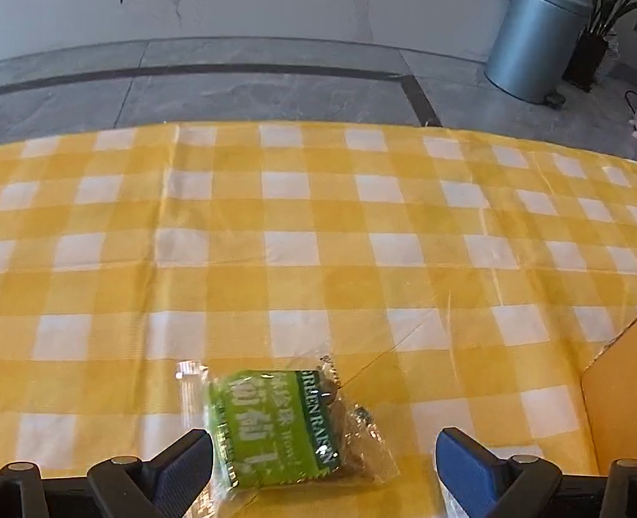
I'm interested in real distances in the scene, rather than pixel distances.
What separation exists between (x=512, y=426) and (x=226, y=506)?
0.140 meters

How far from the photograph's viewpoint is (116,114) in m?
1.005

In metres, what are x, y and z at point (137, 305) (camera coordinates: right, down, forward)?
(-0.091, 0.022, 0.227)

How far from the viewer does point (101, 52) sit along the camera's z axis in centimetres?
121.1

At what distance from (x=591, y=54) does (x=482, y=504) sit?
1.843 m

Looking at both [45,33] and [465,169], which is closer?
[465,169]

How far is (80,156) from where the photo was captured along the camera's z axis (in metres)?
0.297

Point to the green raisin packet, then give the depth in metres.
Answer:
(280, 431), 0.168 metres

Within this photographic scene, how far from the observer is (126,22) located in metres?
1.202

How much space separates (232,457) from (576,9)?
144.2 cm

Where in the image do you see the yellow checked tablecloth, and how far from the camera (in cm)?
(66, 281), 23.1 cm

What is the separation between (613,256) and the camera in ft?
0.997

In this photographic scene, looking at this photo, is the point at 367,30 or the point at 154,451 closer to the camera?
the point at 154,451

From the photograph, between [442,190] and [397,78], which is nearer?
[442,190]

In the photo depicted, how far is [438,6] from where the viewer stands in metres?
1.280

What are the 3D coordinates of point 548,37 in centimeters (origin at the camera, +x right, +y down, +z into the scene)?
(65.9, -67.1, 116.7)

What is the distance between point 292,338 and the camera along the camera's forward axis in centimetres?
22.6

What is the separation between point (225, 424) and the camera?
0.163 meters

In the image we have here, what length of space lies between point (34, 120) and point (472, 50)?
1295 millimetres
